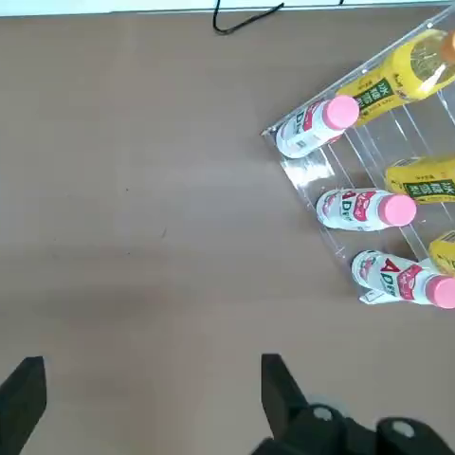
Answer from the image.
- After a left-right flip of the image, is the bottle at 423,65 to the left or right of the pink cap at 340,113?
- Left.
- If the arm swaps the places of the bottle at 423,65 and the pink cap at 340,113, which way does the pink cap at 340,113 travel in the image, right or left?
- Right.
